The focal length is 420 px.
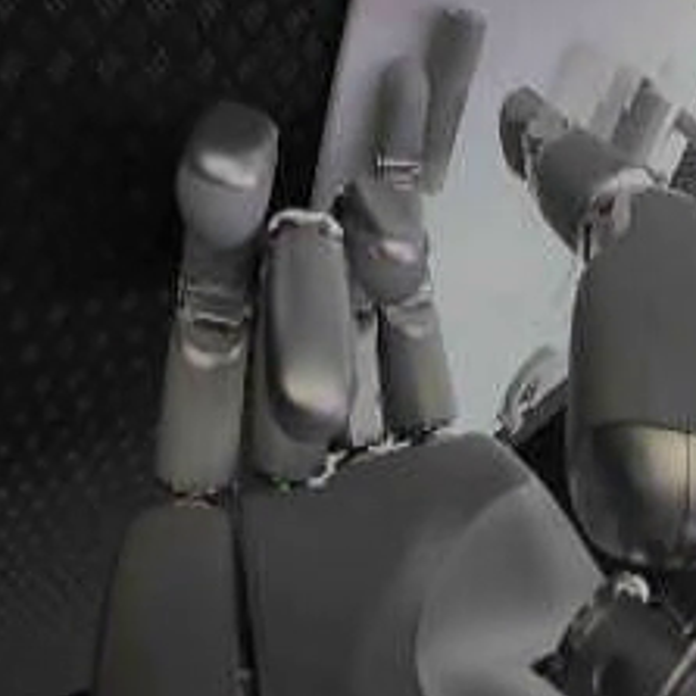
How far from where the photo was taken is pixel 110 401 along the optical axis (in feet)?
0.502

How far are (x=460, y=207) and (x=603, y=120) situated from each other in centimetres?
8.6

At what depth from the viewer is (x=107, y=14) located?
0.078m

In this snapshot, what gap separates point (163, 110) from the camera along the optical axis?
0.099 metres

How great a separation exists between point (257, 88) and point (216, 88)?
0.037ft

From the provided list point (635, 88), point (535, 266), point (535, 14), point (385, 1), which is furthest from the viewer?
point (535, 266)

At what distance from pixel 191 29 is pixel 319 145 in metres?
0.049

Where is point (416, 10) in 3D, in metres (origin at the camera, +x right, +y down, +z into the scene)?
(0.017, -0.078, 0.103)

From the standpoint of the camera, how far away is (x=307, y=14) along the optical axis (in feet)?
0.319

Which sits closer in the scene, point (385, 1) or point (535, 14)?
point (385, 1)

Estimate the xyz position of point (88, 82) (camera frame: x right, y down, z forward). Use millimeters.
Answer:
(-66, -45, 86)

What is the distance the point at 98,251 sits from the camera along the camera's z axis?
0.377ft

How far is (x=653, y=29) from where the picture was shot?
0.155 meters

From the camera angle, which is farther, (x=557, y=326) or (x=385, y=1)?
(x=557, y=326)

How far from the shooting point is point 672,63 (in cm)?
18.5

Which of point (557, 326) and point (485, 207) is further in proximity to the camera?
point (557, 326)

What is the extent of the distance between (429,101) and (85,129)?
0.325 feet

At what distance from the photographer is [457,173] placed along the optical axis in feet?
0.514

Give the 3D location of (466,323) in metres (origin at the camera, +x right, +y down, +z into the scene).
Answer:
(0.069, -0.011, 0.242)

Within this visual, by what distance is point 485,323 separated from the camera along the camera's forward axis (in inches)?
10.08

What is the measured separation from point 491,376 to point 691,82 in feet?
0.818

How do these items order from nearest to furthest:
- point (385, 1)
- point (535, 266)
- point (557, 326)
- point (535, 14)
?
point (385, 1)
point (535, 14)
point (535, 266)
point (557, 326)

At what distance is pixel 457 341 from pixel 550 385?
0.873ft
